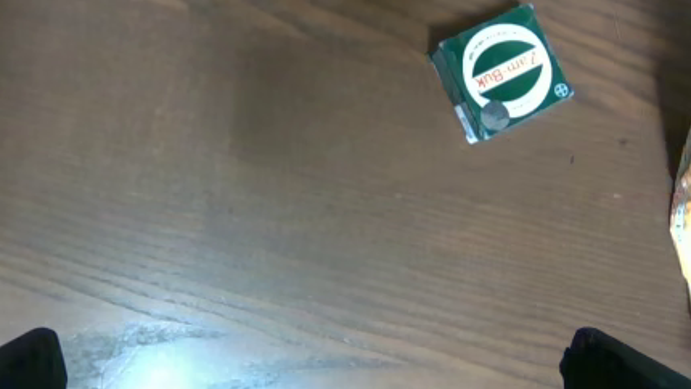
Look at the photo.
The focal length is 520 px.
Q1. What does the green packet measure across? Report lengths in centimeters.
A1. 6.6 cm

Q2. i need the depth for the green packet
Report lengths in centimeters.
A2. 30.6 cm

